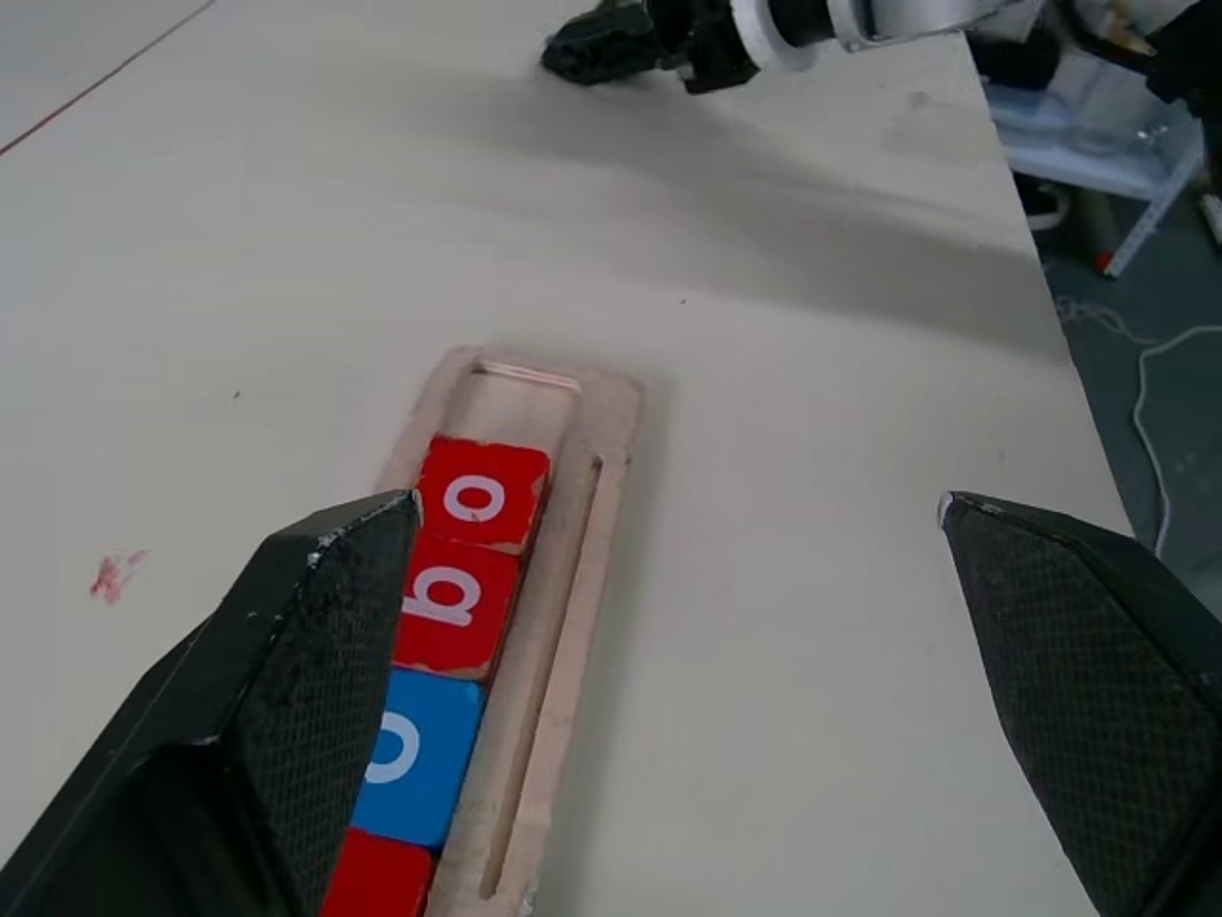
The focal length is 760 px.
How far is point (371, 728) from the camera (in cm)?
8.3
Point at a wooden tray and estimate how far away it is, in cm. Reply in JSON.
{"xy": [579, 415], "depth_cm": 20.6}
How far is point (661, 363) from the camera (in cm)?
22.5
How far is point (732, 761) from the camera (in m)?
0.157
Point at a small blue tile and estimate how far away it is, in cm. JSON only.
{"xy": [430, 721], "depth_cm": 14.5}
